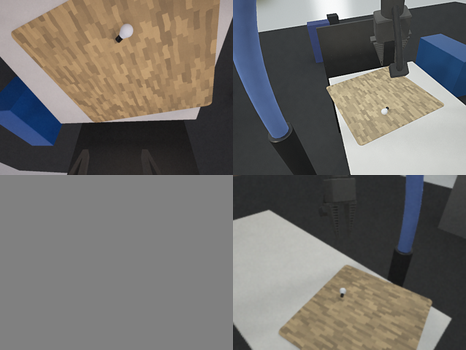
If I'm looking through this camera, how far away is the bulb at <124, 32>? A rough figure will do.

242 mm.

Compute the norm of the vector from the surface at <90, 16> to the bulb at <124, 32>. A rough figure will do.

71 mm.

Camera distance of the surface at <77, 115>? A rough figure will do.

498 mm.

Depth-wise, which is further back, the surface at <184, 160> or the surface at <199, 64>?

The surface at <184, 160>.

